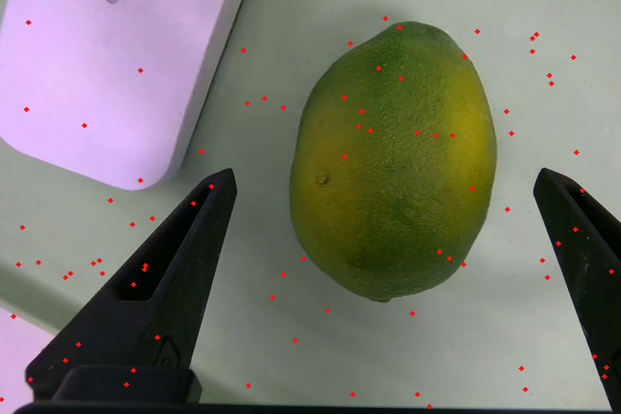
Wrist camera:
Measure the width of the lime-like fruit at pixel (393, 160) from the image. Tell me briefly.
Around 55 mm across.
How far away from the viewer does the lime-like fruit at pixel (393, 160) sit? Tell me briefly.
Roughly 95 mm from the viewpoint.
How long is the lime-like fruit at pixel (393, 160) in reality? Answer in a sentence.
I make the lime-like fruit at pixel (393, 160) about 80 mm.
